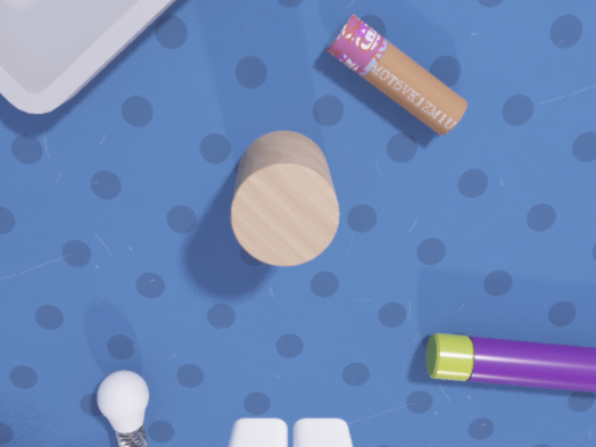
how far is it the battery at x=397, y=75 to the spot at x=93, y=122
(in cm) 10.7 cm
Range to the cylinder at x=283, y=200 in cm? 21.3 cm
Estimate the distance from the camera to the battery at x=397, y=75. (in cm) 23.3 cm
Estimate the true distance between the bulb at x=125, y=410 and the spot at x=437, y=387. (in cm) 12.5 cm
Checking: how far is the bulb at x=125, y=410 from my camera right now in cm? 26.7 cm
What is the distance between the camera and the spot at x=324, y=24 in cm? 24.0 cm
